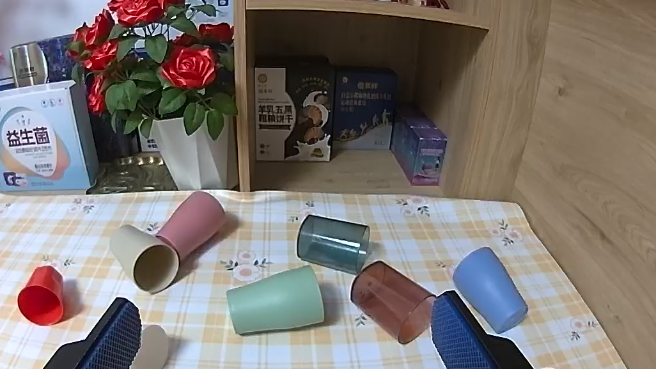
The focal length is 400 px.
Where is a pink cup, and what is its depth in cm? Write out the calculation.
Pixel: (197, 219)
Endpoints: (177, 208), (208, 239)
Apparent size = sqrt((208 - 177)^2 + (239 - 208)^2) = 44 px
Physical size: about 6.5 cm
Distance from the camera = focal length * physical size / apparent size = 400 * 6.5 / 44 = 59.1 cm
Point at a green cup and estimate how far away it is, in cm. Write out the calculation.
Pixel: (286, 299)
Endpoints: (231, 316), (320, 292)
Apparent size = sqrt((320 - 231)^2 + (316 - 292)^2) = 92 px
Physical size: about 10.3 cm
Distance from the camera = focal length * physical size / apparent size = 400 * 10.3 / 92 = 44.8 cm
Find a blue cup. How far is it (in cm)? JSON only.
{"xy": [481, 276], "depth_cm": 45.9}
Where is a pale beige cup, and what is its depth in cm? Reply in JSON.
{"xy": [144, 256], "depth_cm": 52.1}
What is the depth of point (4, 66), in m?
0.91
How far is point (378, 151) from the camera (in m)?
0.97
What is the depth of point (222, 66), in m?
0.62
